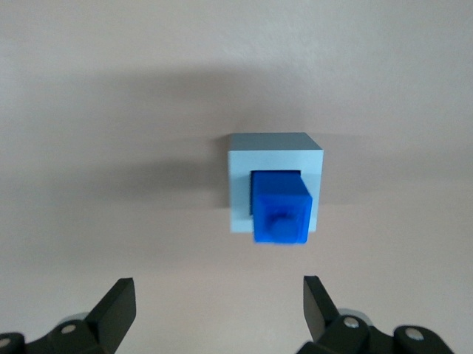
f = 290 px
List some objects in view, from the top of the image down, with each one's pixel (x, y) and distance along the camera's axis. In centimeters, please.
- light blue box: [248, 153], 27.5 cm
- blue block: [281, 203], 22.9 cm

